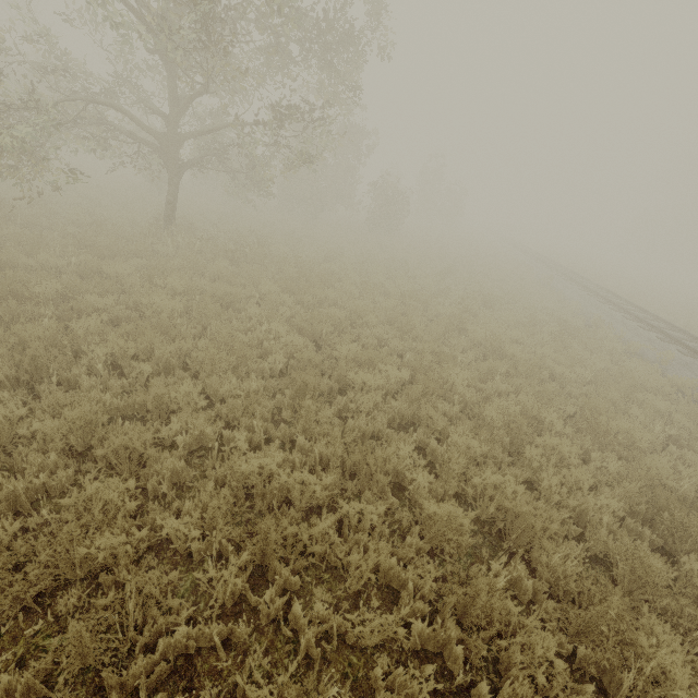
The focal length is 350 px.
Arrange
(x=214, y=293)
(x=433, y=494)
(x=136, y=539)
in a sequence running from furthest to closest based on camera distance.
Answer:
(x=214, y=293) → (x=433, y=494) → (x=136, y=539)

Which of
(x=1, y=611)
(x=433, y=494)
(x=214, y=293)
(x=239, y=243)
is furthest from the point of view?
(x=239, y=243)

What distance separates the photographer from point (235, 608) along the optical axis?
126 inches

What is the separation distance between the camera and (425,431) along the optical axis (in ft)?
19.1

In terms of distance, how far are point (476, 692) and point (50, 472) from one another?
15.5 feet

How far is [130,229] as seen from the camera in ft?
40.8

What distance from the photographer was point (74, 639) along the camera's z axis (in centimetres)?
250

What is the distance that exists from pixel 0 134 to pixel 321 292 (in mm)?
8498

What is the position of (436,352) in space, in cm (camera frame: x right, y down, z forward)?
(216, 9, 860)

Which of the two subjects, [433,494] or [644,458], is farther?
[644,458]

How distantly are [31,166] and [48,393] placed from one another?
27.7 feet

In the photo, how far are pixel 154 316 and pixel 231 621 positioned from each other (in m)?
5.64

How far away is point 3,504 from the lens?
10.5 feet

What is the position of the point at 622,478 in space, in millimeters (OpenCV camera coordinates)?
(4354, 2060, 5562)

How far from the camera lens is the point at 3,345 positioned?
4980 mm

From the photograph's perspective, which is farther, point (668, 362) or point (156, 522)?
point (668, 362)

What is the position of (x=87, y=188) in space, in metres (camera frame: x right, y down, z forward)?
(-11.86, -7.30, 15.84)

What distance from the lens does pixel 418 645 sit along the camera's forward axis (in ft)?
10.3

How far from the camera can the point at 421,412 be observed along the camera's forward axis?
18.8ft

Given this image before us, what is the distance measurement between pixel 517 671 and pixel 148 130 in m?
15.5

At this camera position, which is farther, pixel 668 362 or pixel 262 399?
pixel 668 362

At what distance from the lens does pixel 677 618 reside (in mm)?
3645
